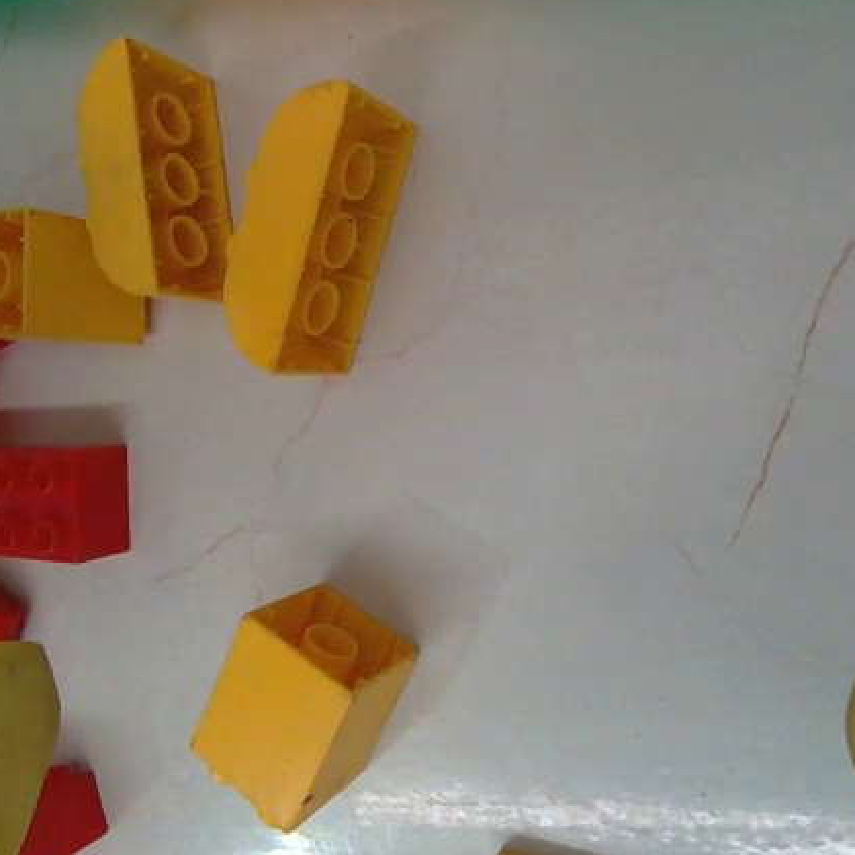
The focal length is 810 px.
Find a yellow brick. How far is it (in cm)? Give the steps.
Location: (303, 700)
Endpoints: (249, 803), (351, 600)
Size in the image = √((351 − 249)² + (803 − 600)²) = 227 px
Real size ≈ 5.0 cm
Depth = focal length × real size ÷ size in the image = 810 × 5.0 ÷ 227 = 17.8 cm
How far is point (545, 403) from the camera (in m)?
0.180
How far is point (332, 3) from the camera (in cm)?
20.2
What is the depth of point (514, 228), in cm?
18.2
